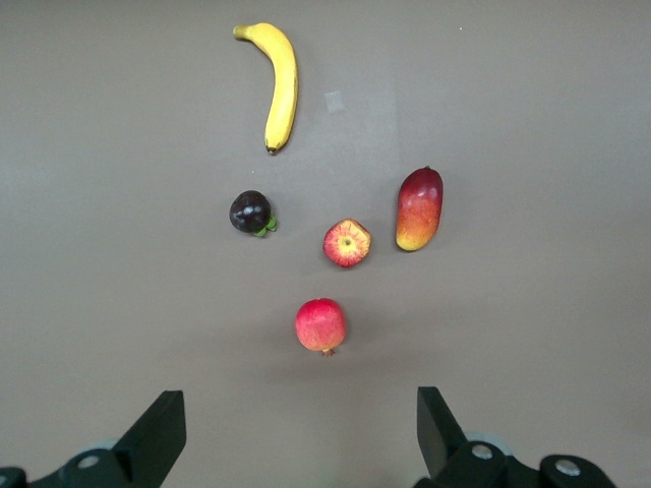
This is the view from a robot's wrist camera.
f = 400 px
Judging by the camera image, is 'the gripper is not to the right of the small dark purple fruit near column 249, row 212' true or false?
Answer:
false
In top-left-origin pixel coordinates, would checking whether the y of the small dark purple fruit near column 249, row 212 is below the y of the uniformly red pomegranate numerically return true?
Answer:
yes
